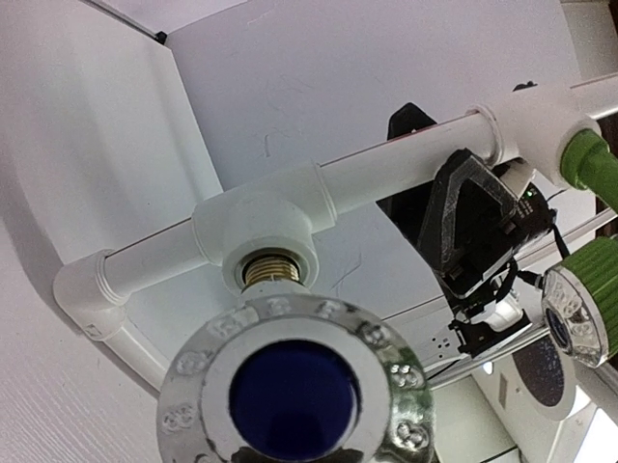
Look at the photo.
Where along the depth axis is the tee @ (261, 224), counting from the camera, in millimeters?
136 millimeters

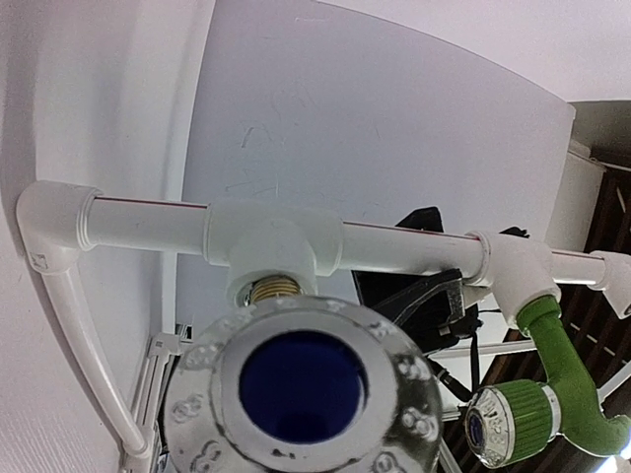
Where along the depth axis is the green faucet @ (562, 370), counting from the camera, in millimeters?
124 millimeters

